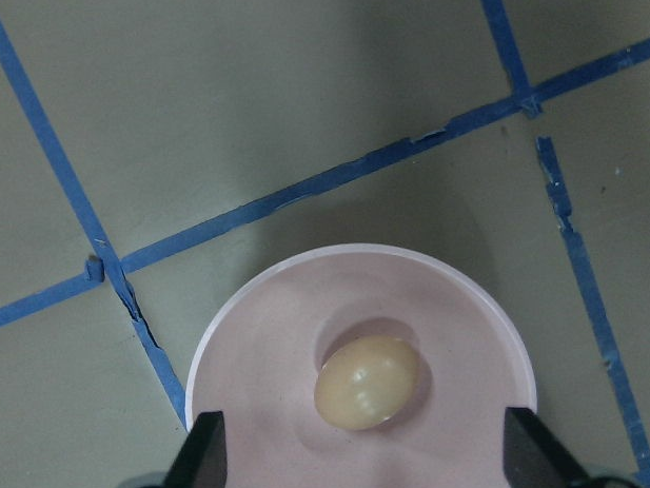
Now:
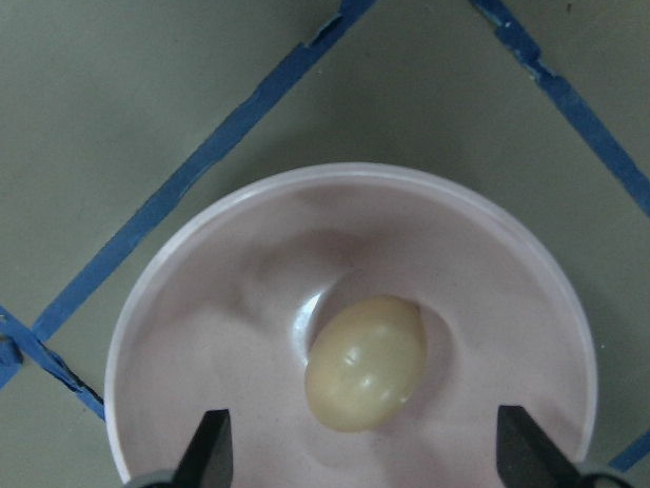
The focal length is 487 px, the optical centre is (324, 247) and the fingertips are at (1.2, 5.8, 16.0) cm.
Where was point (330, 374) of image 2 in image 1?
[340, 380]
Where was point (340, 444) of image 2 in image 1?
[320, 433]
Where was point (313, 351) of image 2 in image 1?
[332, 358]
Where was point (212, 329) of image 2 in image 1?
[264, 316]
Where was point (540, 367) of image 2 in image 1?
[494, 431]
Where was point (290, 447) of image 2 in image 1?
[283, 422]
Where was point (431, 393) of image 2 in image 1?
[400, 421]
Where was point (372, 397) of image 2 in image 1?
[362, 408]
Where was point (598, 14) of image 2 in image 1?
[621, 201]
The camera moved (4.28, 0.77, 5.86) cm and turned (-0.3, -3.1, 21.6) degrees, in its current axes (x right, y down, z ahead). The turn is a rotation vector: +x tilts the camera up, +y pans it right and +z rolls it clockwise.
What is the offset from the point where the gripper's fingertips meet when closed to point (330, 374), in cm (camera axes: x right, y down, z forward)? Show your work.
In image 1: (340, 380)
Lens distortion: small
With the camera's turn undone = (340, 380) rotated by (0.3, 3.1, -21.6) degrees = (413, 358)
Shift in x = 413 - 330 = 83 px
Pixels from centre = 413 - 324 = 89 px
Depth = (focal length * move right - pixels from centre * move ahead) / shift = (487 * 4.28 - 89 * 5.86) / 83 = (2084.36 - 521.54) / 83 = 1562.82 / 83 = 18.8 cm
Right of the camera = (x - centre x) * depth / focal length = (330 - 324) * 18.8 / 487 = 0.2 cm
Down from the camera = (y - centre y) * depth / focal length = (374 - 247) * 18.8 / 487 = 4.9 cm
From the fingertips = (right, down, depth) - fingertips = (0.2, 4.9, 18.8) - (1.2, 5.8, 16.0) = (-1.0, -0.9, 2.8) cm
If I closed now, would that point be between the fingertips? no
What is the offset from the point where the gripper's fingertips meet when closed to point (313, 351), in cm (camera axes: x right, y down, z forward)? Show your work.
In image 1: (332, 358)
Lens distortion: small
With the camera's turn undone = (332, 358) rotated by (0.3, 3.1, -21.6) degrees = (398, 340)
Shift in x = 398 - 313 = 85 px
Pixels from centre = 398 - 324 = 74 px
Depth = (focal length * move right - pixels from centre * move ahead) / shift = (487 * 4.28 - 74 * 5.86) / 85 = (2084.36 - 433.64) / 85 = 1650.72 / 85 = 19.4 cm
Right of the camera = (x - centre x) * depth / focal length = (313 - 324) * 19.4 / 487 = -0.4 cm
Down from the camera = (y - centre y) * depth / focal length = (351 - 247) * 19.4 / 487 = 4.1 cm
From the fingertips = (right, down, depth) - fingertips = (-0.4, 4.1, 19.4) - (1.2, 5.8, 16.0) = (-1.6, -1.7, 3.4) cm
If I closed now, would that point be between the fingertips? no
